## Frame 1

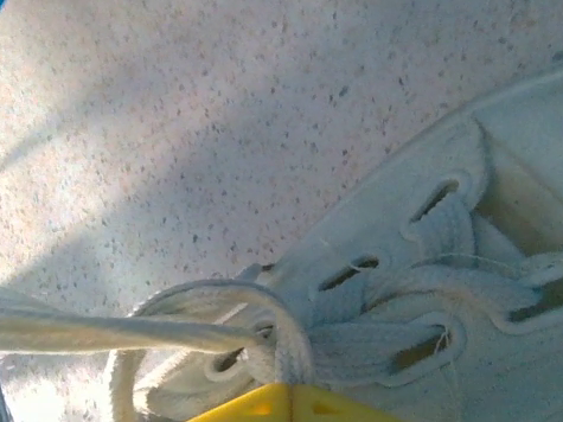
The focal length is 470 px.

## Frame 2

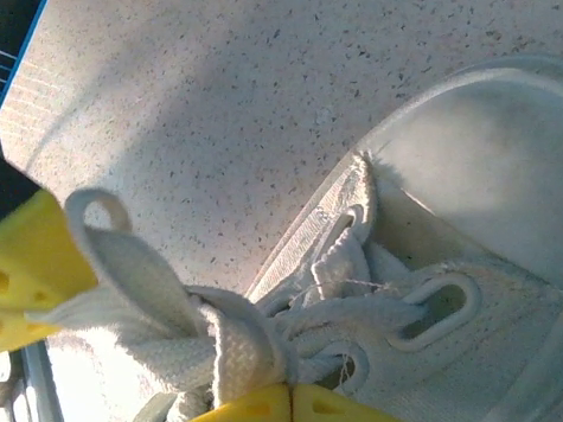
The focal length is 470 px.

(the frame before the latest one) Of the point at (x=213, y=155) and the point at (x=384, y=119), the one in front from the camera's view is the point at (x=384, y=119).
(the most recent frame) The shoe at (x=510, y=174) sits 4.1 inches from the camera.
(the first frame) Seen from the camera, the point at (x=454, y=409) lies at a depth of 4.2 inches.
